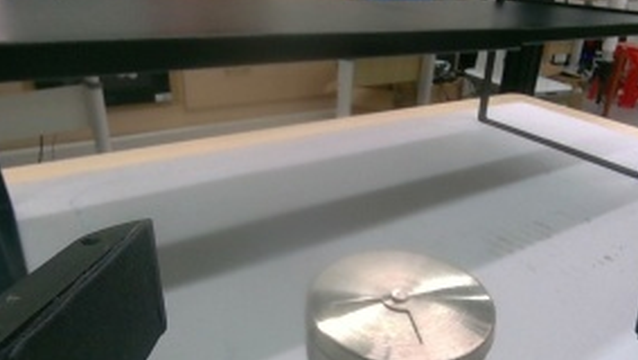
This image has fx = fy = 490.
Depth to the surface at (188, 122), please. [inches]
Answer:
102.6 in
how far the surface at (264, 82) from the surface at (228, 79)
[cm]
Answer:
20.7 cm
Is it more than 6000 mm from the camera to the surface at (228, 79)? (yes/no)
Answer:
No
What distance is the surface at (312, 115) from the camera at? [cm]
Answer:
289.6 cm
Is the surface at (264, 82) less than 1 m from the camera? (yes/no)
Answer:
No
